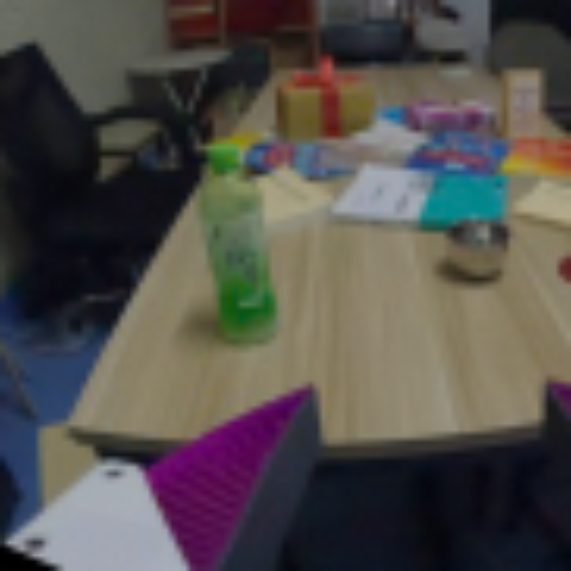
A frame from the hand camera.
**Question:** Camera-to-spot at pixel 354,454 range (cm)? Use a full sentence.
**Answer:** The spot at pixel 354,454 appears at a camera distance of 51.4 cm.

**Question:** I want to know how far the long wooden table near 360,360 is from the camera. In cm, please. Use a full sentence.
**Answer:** From where the picture was taken, the long wooden table near 360,360 is about 60.2 cm away.

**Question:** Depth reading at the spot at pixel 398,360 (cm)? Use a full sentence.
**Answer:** In camera coordinates, the spot at pixel 398,360 has a depth of 59.4 cm.

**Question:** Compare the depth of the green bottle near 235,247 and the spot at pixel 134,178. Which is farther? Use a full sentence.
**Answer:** Ranking the green bottle near 235,247 and the spot at pixel 134,178 by depth, the farther comes out as the spot at pixel 134,178.

